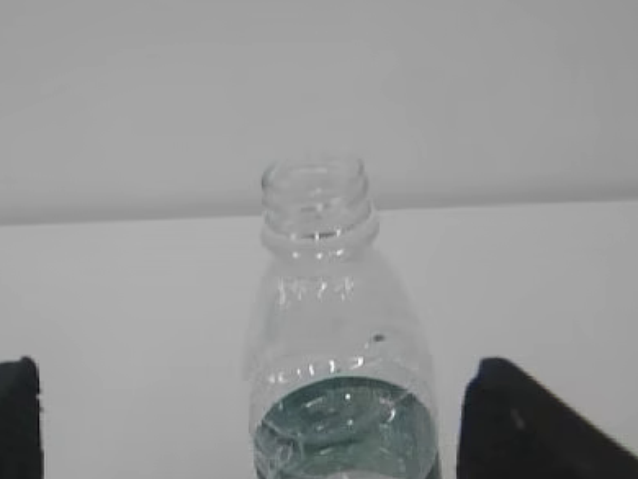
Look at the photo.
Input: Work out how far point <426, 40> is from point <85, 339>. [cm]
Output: 28.4 centimetres
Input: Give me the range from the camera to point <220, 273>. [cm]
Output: 51.9 centimetres
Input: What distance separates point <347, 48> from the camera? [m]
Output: 0.527 metres
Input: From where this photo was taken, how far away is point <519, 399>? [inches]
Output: 4.0 inches
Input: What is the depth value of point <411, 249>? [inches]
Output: 20.5 inches
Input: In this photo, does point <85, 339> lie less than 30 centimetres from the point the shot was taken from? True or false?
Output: false
